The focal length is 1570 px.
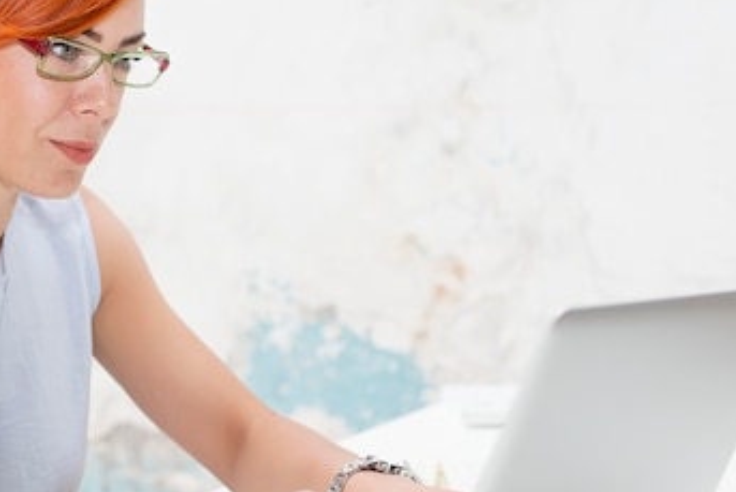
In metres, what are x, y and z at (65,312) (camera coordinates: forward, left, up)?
(1.57, 0.30, -0.07)

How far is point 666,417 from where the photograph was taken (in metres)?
0.94

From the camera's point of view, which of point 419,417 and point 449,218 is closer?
point 419,417

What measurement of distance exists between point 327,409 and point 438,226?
16.1 inches

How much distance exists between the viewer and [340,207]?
116 inches

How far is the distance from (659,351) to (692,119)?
2.04 meters

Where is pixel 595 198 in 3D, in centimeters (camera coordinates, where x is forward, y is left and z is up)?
(288, -41, 9)

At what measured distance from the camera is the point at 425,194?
2931mm

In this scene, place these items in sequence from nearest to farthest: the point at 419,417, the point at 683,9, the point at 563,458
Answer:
1. the point at 563,458
2. the point at 419,417
3. the point at 683,9

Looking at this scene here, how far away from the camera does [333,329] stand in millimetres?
2974

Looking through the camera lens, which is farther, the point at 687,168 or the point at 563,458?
the point at 687,168

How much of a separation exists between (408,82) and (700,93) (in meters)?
0.53

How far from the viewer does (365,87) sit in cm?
293

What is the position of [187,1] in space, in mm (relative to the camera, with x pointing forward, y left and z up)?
(2974, 342, 464)

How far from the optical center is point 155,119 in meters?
3.00

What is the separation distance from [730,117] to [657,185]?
0.58 feet

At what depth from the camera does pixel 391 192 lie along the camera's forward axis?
294cm

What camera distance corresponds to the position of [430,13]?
2.91 metres

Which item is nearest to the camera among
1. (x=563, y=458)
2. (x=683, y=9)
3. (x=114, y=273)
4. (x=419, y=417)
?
(x=563, y=458)

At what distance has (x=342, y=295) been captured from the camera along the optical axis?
2971 millimetres

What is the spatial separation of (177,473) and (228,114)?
2.31 ft

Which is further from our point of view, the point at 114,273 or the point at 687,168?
the point at 687,168

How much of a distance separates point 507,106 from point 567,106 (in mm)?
109
